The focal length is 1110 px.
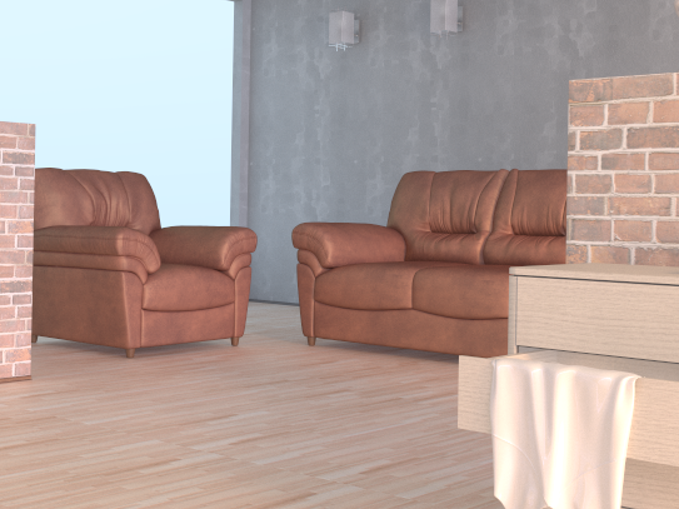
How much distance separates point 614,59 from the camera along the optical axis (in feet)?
21.6

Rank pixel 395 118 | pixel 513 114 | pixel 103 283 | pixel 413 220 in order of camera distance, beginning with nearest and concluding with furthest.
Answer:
pixel 103 283, pixel 413 220, pixel 513 114, pixel 395 118

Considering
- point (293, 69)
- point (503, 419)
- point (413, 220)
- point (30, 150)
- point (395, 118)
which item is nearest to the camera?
point (503, 419)

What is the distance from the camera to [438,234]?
6.17 m

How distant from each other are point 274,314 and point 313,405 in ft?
11.5

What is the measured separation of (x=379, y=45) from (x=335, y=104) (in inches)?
22.0

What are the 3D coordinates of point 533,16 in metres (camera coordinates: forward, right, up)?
(6.95, 1.22, 1.50)

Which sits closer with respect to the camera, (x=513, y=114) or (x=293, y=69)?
(x=513, y=114)

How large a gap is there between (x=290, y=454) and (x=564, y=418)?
56.9 inches

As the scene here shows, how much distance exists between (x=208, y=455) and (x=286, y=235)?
16.9ft

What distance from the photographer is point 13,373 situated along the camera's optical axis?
178 inches

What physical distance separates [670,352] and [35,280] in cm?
415

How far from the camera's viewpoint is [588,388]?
1970 mm

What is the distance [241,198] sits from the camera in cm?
858

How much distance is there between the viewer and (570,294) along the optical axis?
2.23 meters

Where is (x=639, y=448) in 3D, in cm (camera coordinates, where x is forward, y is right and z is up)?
(192, 51, -33)

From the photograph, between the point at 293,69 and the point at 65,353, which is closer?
the point at 65,353

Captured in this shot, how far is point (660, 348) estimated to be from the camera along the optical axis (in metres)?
2.12

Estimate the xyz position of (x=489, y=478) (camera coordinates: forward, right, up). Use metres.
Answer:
(3.07, 0.41, -0.61)

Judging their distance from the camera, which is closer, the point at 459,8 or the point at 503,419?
the point at 503,419

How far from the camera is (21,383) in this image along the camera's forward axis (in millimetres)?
4490

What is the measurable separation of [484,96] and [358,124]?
3.51 ft

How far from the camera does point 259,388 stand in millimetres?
4495
